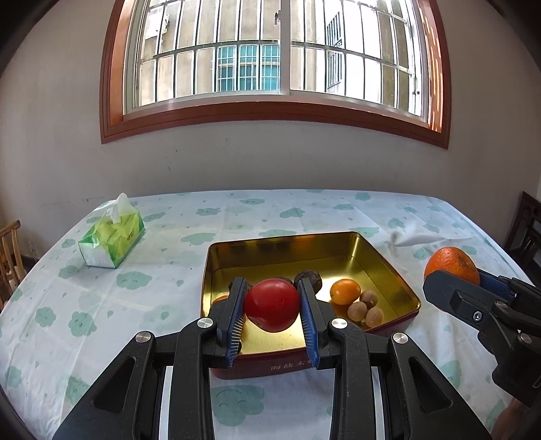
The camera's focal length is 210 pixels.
The depth of the small orange fruit at pixel <345, 292> exceeds that of the red tomato at pixel <272, 305> by 13.9 centimeters.
From the viewpoint of this photo, the green tissue pack at pixel <112, 240> is 28.6 centimeters away.
Measured point to point, the red tomato at pixel <272, 305> and the small orange fruit at pixel <345, 292> are 17.0 centimeters apart.
From the viewpoint of this photo, the gold tin at pixel <389, 267> is 24.4 centimeters away.
Measured from the camera, the farther of the spot at <318, 123> and the spot at <191, 332> is the spot at <318, 123>.
The estimated depth of the spot at <165, 272> from the camera is 29.8 centimeters.
The range from the camera to the spot at <309, 298> is 9.9 centimeters.
